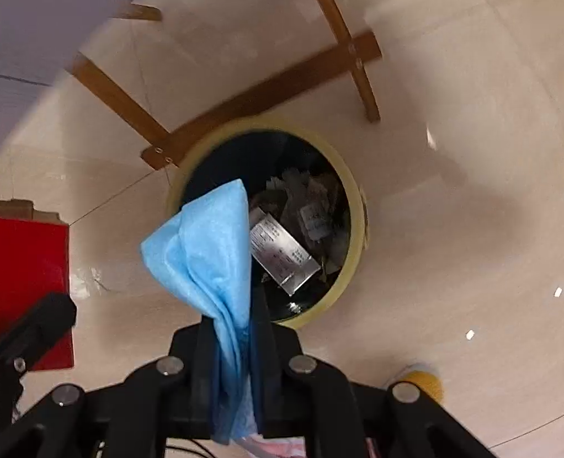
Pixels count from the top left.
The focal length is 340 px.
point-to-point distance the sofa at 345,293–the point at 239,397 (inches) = No sofa visible
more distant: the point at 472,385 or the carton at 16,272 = point at 472,385
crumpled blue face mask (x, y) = 208,249
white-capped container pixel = Not in view
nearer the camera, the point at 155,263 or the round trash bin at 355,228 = point at 155,263
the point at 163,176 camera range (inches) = 28.1
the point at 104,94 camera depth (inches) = 16.2
